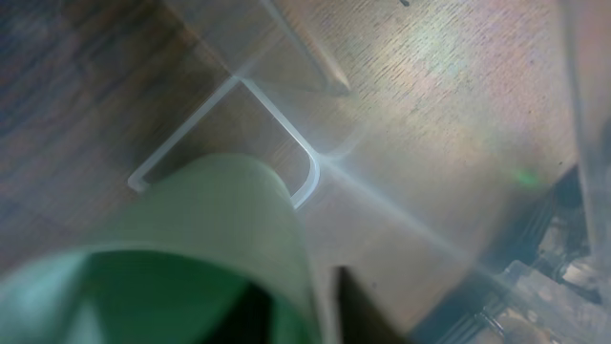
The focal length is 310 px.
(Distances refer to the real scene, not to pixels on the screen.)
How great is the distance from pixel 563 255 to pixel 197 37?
40.6 cm

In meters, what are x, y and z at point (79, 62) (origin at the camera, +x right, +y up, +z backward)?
(-0.086, 0.042, -0.116)

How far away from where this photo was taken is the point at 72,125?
124mm

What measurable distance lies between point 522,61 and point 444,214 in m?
0.121

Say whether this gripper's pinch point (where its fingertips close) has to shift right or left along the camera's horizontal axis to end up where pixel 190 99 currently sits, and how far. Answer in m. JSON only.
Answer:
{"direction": "left", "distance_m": 0.050}

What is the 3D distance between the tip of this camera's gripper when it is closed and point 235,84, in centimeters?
9.3

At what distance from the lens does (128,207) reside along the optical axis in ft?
0.473

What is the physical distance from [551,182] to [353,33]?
10.32 inches

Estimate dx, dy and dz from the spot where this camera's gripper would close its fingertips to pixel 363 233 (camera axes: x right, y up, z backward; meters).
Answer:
(0.041, -0.009, -0.123)

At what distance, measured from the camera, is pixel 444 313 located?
31.8 cm

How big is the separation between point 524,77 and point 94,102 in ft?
0.848

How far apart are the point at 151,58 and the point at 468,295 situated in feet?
1.141

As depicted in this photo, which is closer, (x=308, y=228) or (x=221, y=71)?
(x=221, y=71)

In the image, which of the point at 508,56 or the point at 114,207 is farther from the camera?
the point at 508,56

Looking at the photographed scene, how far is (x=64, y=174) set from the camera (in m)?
0.130

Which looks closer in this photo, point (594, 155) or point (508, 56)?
point (508, 56)

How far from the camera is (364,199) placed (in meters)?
0.205

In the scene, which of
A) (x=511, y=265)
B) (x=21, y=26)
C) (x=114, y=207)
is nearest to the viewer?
(x=21, y=26)

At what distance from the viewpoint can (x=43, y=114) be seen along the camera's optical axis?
118mm

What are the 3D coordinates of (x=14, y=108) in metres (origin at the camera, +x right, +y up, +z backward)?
(-0.108, 0.024, -0.114)

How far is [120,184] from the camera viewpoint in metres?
0.141

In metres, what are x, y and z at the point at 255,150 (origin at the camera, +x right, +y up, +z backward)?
(-0.026, 0.012, -0.159)

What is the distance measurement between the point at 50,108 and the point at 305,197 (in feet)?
0.410

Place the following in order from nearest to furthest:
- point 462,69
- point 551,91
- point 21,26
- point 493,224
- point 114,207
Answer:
point 21,26 < point 114,207 < point 462,69 < point 551,91 < point 493,224

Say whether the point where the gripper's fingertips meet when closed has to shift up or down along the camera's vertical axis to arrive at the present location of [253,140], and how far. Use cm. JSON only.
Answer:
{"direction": "up", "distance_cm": 5.0}

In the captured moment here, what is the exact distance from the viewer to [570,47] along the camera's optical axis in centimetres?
22.0

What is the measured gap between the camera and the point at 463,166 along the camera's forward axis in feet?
0.755
